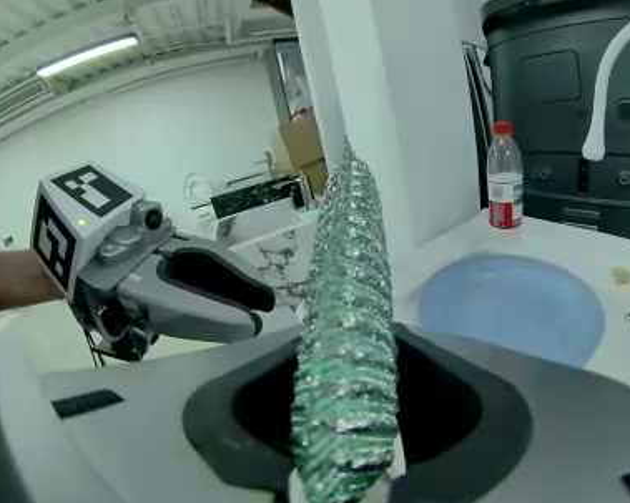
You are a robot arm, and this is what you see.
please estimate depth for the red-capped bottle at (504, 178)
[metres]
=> 0.339
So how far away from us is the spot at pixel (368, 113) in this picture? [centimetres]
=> 47.0
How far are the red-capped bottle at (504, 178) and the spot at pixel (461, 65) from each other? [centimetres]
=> 30.1
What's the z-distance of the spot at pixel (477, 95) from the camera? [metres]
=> 0.765
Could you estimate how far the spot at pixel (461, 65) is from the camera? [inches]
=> 15.7
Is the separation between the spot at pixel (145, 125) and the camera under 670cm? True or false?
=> True
